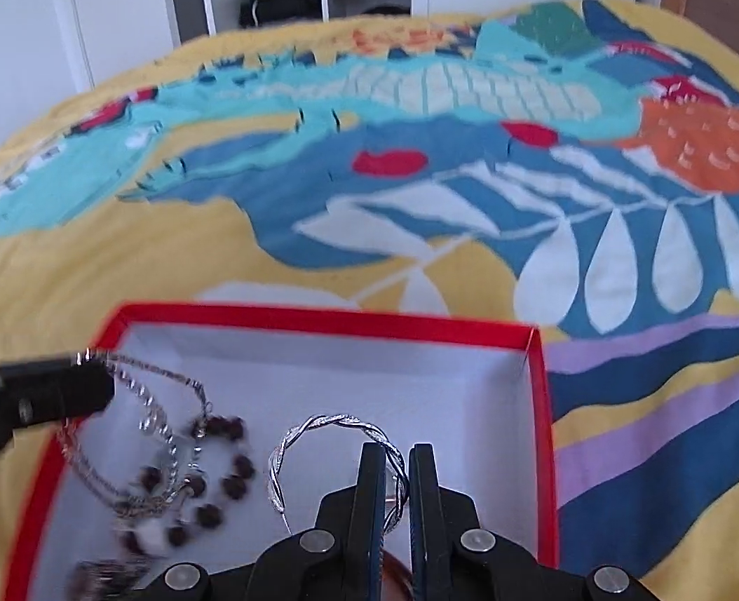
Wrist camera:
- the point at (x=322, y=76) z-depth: 55.2 centimeters.
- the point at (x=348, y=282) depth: 23.9 centimeters.
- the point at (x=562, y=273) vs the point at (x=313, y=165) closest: The point at (x=562, y=273).
